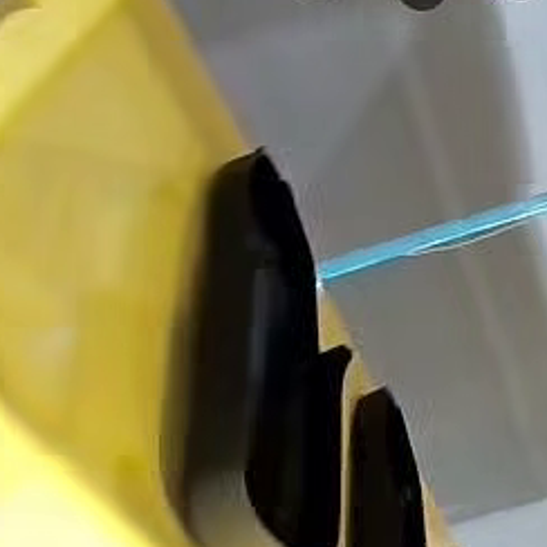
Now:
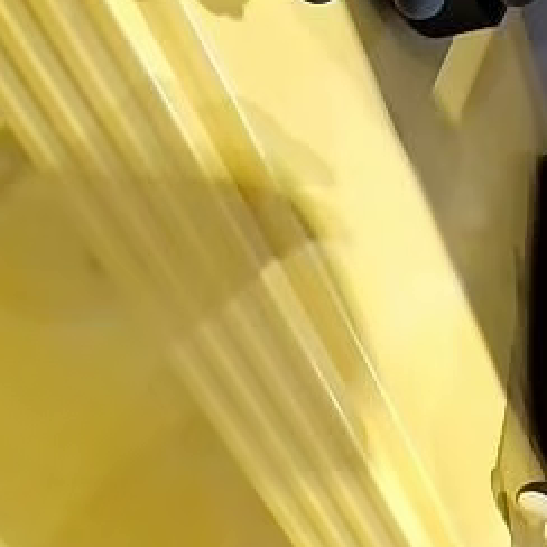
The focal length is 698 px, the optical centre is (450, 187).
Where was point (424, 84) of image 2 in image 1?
out of view
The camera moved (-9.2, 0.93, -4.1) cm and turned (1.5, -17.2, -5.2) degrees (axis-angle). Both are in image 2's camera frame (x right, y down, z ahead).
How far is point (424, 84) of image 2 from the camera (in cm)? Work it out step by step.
In image 1: out of view, so can't triangulate
Depth by eye ≈ 34.8 cm
